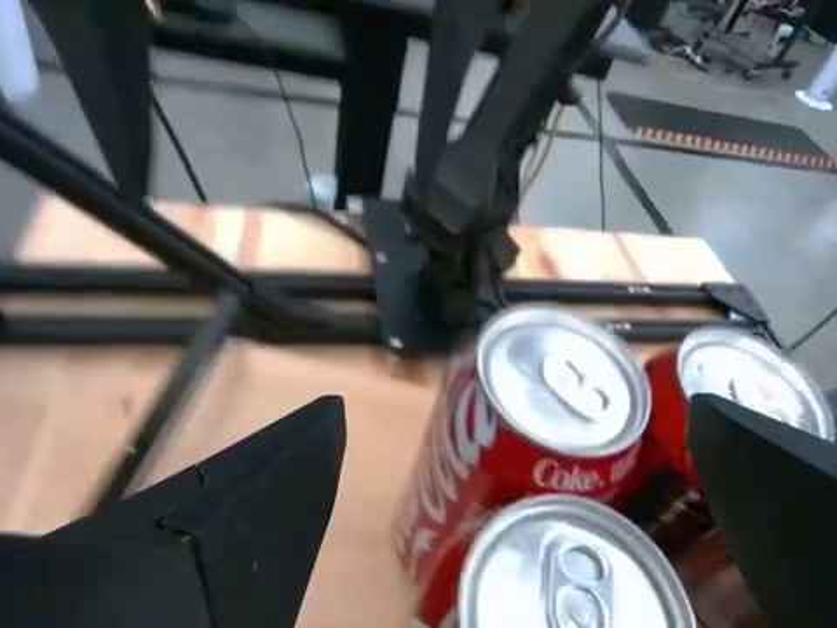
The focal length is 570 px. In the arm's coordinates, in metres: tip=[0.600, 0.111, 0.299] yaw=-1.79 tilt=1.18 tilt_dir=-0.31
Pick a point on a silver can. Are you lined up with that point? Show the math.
Silver can: at (565, 569)
Where the gripper would land if lowered vertically: (479, 508)
Error right in the picture: about 0.020 m
Error up in the picture: about -0.013 m
Picture right, in the arm's axes = (cos(yaw), sin(yaw)) = (cos(-1.79), sin(-1.79)) = (-0.217, -0.976)
Picture up, in the arm's axes = (-sin(yaw), cos(yaw)) = (0.976, -0.217)
Move = error right * picture right + error up * picture up = 0.020 * (-0.217, -0.976) + (-0.013) * (0.976, -0.217) = (-0.017, -0.017) m
New position = tip + move = (0.600, 0.111) + (-0.017, -0.017) = (0.583, 0.094) m
Distance to move = sqrt((-0.017)^2 + (-0.017)^2) = 0.024 m
Lined up (within 0.02 m)? 0.024 >= 0.02, so no
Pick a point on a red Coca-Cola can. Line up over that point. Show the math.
Red Coca-Cola can: at (541, 407)
Where the gripper would land if lowered vertically: (479, 508)
Error right in the picture: about 0.018 m
Error up in the picture: about 0.032 m
Picture right, in the arm's axes = (cos(yaw), sin(yaw)) = (cos(-1.79), sin(-1.79)) = (-0.217, -0.976)
Picture up, in the arm's axes = (-sin(yaw), cos(yaw)) = (0.976, -0.217)
Move = error right * picture right + error up * picture up = 0.018 * (-0.217, -0.976) + 0.032 * (0.976, -0.217) = (0.027, -0.025) m
New position = tip + move = (0.600, 0.111) + (0.027, -0.025) = (0.627, 0.086) m
Distance to move = sqrt(0.027^2 + (-0.025)^2) = 0.037 m
Lined up before the move (within 0.02 m)? 0.037 >= 0.02, so no
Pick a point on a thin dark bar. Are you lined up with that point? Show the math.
Thin dark bar: at (204, 346)
Where the gripper would land if lowered vertically: (479, 508)
Error right in the picture: about -0.106 m
Error up in the picture: about 0.103 m
Picture right, in the arm's axes = (cos(yaw), sin(yaw)) = (cos(-1.79), sin(-1.79)) = (-0.217, -0.976)
Picture up, in the arm's axes = (-sin(yaw), cos(yaw)) = (0.976, -0.217)
Move = error right * picture right + error up * picture up = -0.106 * (-0.217, -0.976) + 0.103 * (0.976, -0.217) = (0.124, 0.081) m
New position = tip + move = (0.600, 0.111) + (0.124, 0.081) = (0.724, 0.192) m
Distance to move = sqrt(0.124^2 + 0.081^2) = 0.148 m
Lined up (within 0.02 m)? 0.148 >= 0.02, so no
